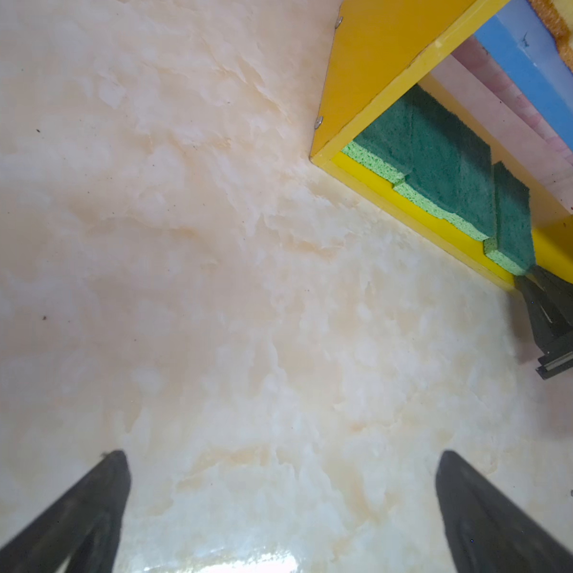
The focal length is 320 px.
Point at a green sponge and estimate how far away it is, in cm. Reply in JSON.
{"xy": [509, 247], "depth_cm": 36.0}
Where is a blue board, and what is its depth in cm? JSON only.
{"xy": [516, 38], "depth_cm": 16.8}
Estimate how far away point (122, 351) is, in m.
0.175
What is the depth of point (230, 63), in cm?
25.3
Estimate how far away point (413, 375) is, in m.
0.287
